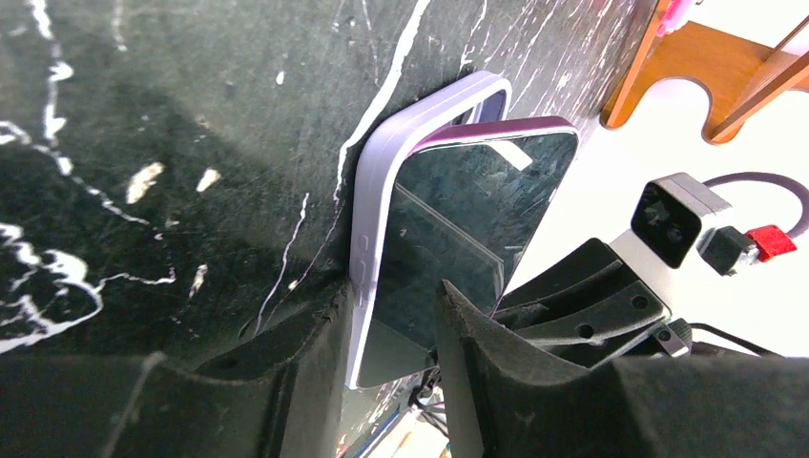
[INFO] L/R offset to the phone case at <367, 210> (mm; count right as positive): -6
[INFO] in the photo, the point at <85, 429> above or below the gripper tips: below
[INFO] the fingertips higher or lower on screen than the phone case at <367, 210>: lower
